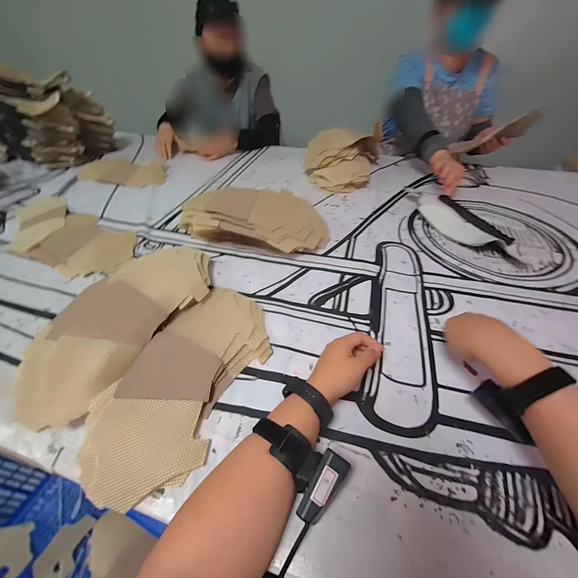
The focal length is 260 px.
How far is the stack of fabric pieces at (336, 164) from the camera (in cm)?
86.4
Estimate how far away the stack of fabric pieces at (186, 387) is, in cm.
39.3
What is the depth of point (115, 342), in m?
0.413
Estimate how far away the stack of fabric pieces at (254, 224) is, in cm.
61.3
